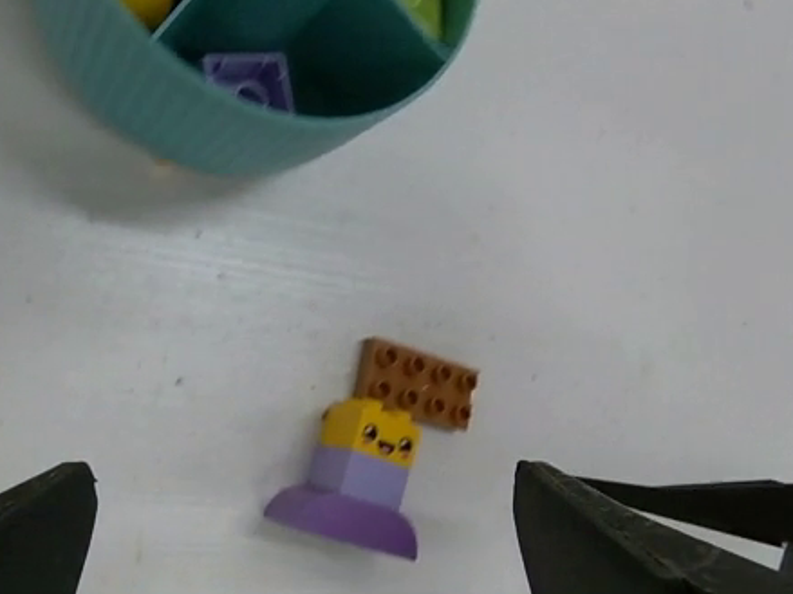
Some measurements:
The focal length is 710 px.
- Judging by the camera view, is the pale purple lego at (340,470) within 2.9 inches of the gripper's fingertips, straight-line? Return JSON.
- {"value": false}
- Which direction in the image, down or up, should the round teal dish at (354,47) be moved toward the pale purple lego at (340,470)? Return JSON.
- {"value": "down"}
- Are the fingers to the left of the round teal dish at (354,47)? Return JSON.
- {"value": true}
